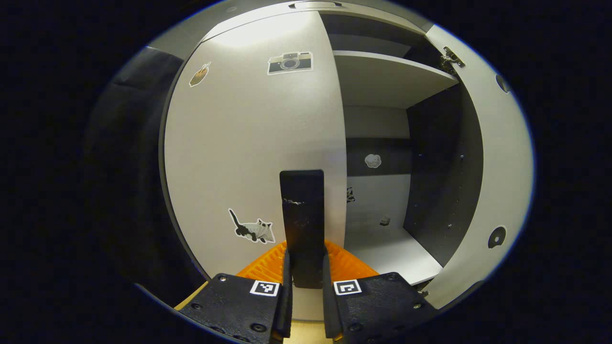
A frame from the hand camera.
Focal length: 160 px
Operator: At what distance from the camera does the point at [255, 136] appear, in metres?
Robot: around 0.132 m
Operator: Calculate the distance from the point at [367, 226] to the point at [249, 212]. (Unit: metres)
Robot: around 0.421 m
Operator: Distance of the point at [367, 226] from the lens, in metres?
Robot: around 0.441 m
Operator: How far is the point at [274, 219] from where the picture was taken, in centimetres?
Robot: around 14.1 cm
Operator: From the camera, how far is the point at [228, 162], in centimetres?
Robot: around 14.0 cm
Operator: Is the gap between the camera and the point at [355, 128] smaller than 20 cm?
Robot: no
